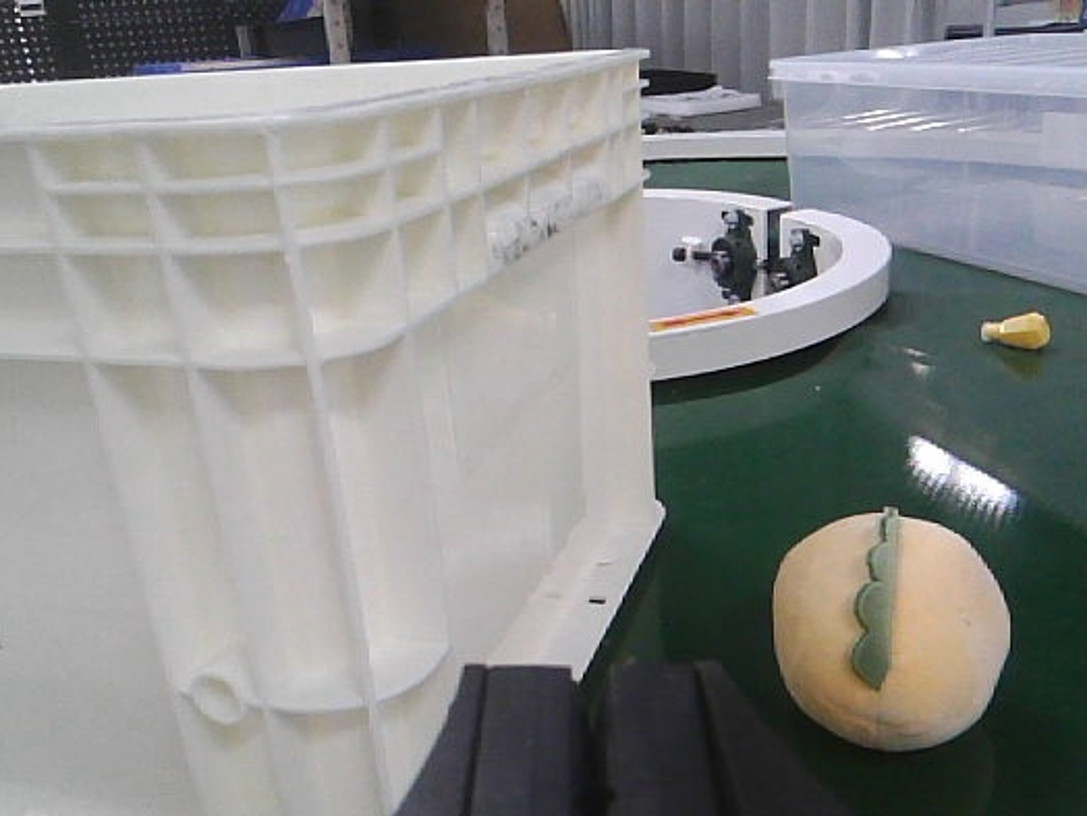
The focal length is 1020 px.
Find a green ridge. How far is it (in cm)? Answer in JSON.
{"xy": [876, 605], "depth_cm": 33.3}
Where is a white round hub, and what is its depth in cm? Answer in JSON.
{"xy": [764, 268], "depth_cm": 111.0}
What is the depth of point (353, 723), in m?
0.27
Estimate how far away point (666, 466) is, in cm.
58.9
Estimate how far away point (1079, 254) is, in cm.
84.5
